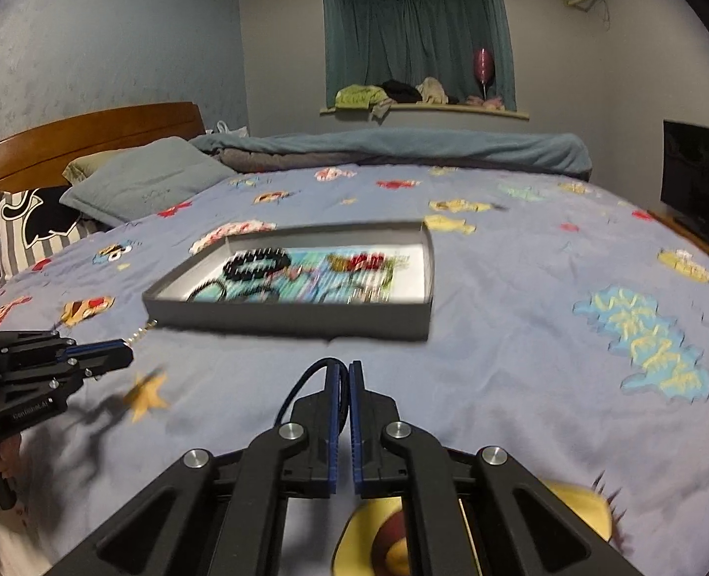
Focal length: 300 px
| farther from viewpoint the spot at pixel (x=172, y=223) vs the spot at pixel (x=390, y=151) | The spot at pixel (x=390, y=151) |
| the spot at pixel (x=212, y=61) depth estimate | 1.62 metres |
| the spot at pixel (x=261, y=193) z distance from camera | 0.85 metres |
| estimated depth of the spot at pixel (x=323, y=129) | 2.20 metres |
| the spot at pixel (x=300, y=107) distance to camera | 2.14 metres |
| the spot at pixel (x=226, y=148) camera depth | 1.27 metres |
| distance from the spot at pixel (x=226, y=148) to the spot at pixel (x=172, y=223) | 0.83 metres |
